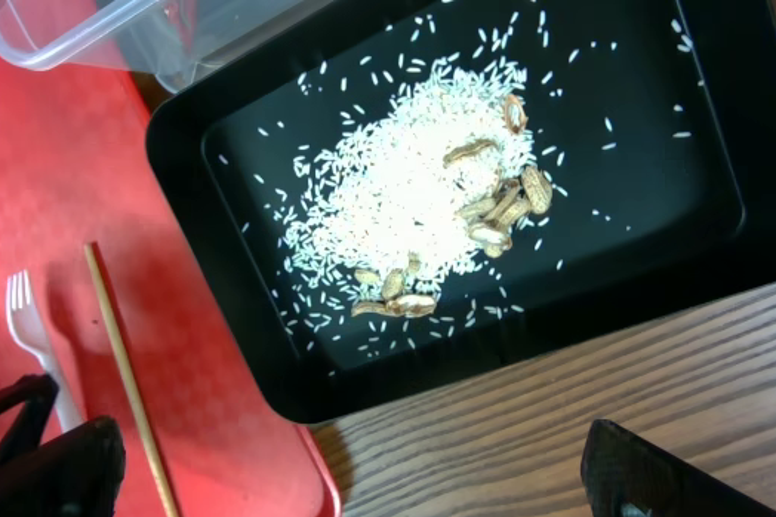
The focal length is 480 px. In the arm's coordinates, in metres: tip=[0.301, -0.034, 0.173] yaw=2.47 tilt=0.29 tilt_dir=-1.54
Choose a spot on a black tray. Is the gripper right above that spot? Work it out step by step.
Black tray: pixel (710, 197)
Where the gripper would land: (415, 262)
Gap right in the image ≈ 0.142 m
Gap up in the image ≈ 0.038 m
Image right, in the arm's axes = (cos(yaw), sin(yaw)) = (cos(2.47), sin(2.47)) = (-0.783, 0.622)
Image up, in the arm's axes = (-sin(yaw), cos(yaw)) = (-0.622, -0.783)
Move = gap right × image right + gap up × image up = 0.142 × (-0.783, 0.622) + 0.038 × (-0.622, -0.783) = (-0.135, 0.059) m
Goal = tip + move = (0.301, -0.034) + (-0.135, 0.059) = (0.166, 0.025) m
Length of the move = √((-0.135)² + 0.059²) = 0.147 m
Lined up (within 0.02 m)? 0.147 ≥ 0.02, so no
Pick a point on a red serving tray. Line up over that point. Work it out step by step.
Red serving tray: pixel (19, 179)
Where the gripper would land: (415, 262)
Gap right in the image ≈ -0.260 m
Gap up in the image ≈ 0.044 m
Image right, in the arm's axes = (cos(yaw), sin(yaw)) = (cos(2.47), sin(2.47)) = (-0.783, 0.622)
Image up, in the arm's axes = (-sin(yaw), cos(yaw)) = (-0.622, -0.783)
Move = gap right × image right + gap up × image up = -0.260 × (-0.783, 0.622) + 0.044 × (-0.622, -0.783) = (0.176, -0.196) m
Goal = tip + move = (0.301, -0.034) + (0.176, -0.196) = (0.477, -0.230) m
Length of the move = √(0.176² + (-0.196)²) = 0.263 m
Lined up before moving (within 0.02 m)? 0.263 ≥ 0.02, so no
